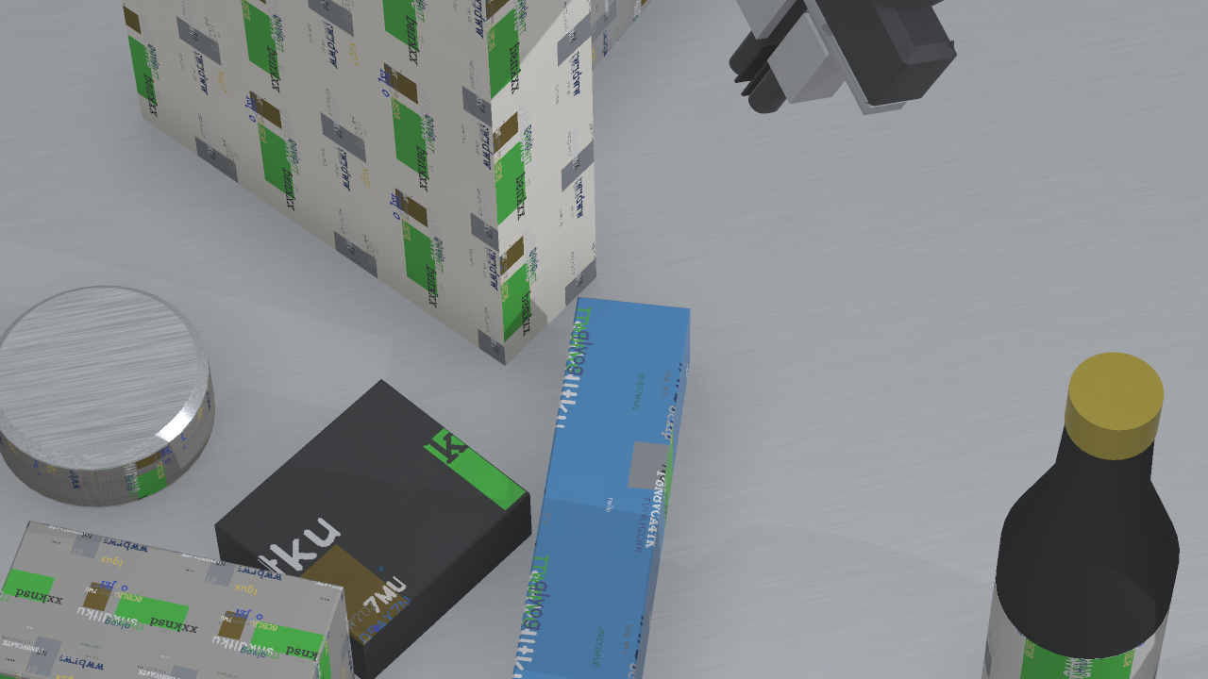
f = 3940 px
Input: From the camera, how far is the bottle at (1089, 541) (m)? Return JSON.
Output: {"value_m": 1.3}
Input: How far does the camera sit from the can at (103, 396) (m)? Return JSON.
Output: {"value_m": 1.5}
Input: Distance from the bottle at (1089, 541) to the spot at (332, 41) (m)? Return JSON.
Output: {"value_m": 0.4}
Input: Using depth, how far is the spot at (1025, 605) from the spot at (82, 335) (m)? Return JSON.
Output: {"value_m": 0.4}
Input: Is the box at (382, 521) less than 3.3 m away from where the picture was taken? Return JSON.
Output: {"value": true}
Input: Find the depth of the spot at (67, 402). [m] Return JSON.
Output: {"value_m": 1.5}
